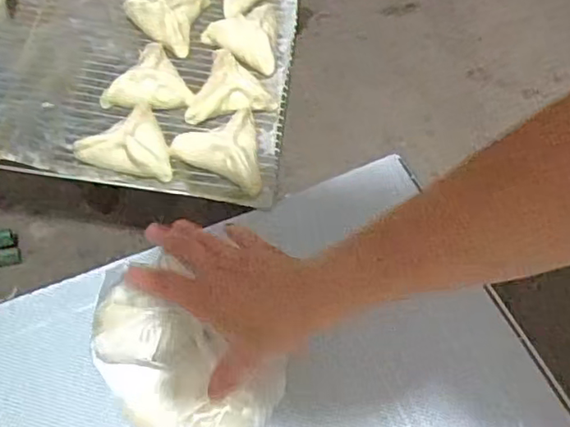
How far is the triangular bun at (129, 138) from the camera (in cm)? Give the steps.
Edges: (73, 146), (168, 146)
Actual size ≈ 10.4 cm
Size in the image = 168 - 73 = 95 px
Focal length ≈ 610 px
Distance from the camera = focal length · actual size / size in the image = 610 · 10.4 / 95 = 66.8 cm
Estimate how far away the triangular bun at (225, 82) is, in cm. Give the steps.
Edges: (188, 105), (277, 105)
Actual size ≈ 10.8 cm
Size in the image = 277 - 188 = 89 px
Distance from the camera = focal length · actual size / size in the image = 610 · 10.8 / 89 = 74.0 cm
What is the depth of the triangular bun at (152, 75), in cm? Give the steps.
Edges: (101, 95), (193, 95)
Actual size ≈ 10.9 cm
Size in the image = 193 - 101 = 92 px
Distance from the camera = focal length · actual size / size in the image = 610 · 10.9 / 92 = 72.3 cm
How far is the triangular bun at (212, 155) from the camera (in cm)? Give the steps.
Edges: (169, 151), (257, 151)
Actual size ≈ 9.8 cm
Size in the image = 257 - 169 = 88 px
Distance from the camera = focal length · actual size / size in the image = 610 · 9.8 / 88 = 67.9 cm
